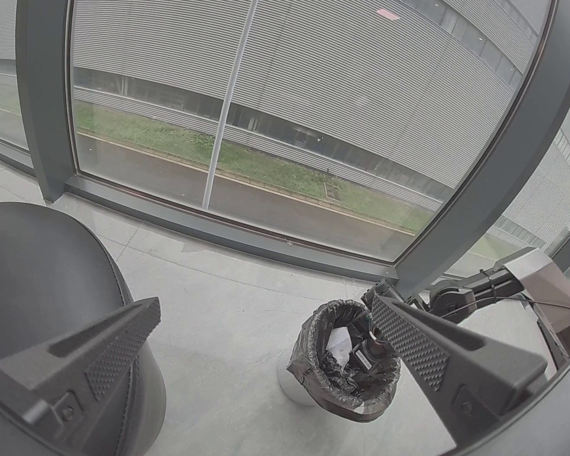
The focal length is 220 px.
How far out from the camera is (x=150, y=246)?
2.162 ft

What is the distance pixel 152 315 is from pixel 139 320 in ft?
0.042

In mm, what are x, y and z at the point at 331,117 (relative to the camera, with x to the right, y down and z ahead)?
(131, -296, 559)

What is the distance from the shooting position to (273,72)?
1.558 ft

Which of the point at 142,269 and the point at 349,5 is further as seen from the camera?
the point at 142,269

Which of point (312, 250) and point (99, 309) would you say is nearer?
point (99, 309)

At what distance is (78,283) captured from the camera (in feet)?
0.479

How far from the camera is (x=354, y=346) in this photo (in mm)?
532

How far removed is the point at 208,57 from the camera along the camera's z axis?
1.445 ft

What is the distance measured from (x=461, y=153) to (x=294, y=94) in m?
0.593

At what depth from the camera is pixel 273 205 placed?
2.479 ft

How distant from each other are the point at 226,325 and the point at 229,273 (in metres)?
0.172

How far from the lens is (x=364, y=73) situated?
0.476 meters

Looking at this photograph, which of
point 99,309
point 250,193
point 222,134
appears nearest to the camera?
point 99,309

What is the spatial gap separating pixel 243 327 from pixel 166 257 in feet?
1.053

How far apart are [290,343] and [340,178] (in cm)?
51.9

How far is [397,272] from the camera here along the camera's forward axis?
94.3 cm

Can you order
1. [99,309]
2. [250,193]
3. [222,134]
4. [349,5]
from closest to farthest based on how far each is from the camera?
[99,309] → [349,5] → [222,134] → [250,193]

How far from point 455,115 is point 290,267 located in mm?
746

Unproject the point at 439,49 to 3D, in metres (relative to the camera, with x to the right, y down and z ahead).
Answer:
(0.431, -0.450, 0.414)

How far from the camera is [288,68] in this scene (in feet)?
1.541

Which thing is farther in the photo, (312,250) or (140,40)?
(312,250)

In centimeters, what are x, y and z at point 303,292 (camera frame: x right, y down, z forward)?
(6.4, 22.0, 77.0)
